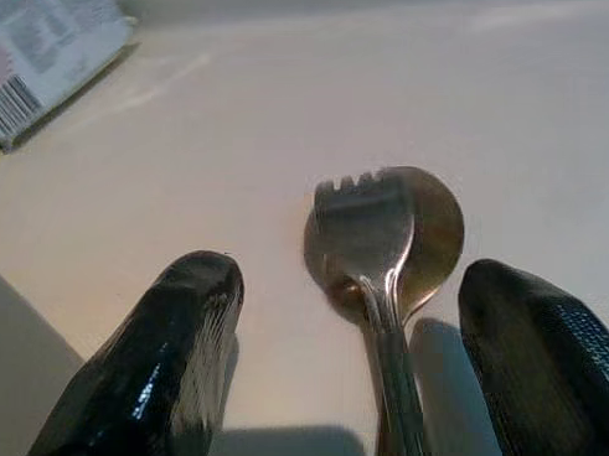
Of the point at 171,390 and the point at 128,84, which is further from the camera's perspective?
the point at 128,84

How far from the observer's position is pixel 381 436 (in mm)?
107

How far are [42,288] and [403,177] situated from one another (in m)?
0.135

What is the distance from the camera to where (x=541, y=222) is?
0.142 m

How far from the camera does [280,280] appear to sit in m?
0.150

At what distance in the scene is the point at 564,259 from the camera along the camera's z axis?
0.131 metres

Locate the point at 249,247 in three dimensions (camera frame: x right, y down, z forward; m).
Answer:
(-0.018, 0.006, 0.165)

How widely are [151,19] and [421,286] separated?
323mm

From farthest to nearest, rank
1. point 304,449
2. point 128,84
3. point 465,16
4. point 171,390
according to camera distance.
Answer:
point 128,84, point 465,16, point 304,449, point 171,390

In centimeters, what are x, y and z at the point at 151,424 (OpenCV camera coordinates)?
(-1.8, 2.3, 6.0)

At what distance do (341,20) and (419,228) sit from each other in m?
0.200

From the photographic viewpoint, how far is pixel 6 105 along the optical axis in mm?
281

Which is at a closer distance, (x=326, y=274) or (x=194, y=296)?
(x=194, y=296)

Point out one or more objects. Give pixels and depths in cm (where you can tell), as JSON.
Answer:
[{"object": "spoon", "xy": [428, 228], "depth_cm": 13.4}, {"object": "fork", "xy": [372, 259], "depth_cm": 12.9}, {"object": "white counter", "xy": [278, 97]}]

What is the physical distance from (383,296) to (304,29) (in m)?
0.222

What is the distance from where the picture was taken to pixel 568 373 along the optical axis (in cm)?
6.4

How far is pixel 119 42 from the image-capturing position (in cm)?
33.9

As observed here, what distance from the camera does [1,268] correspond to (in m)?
0.203
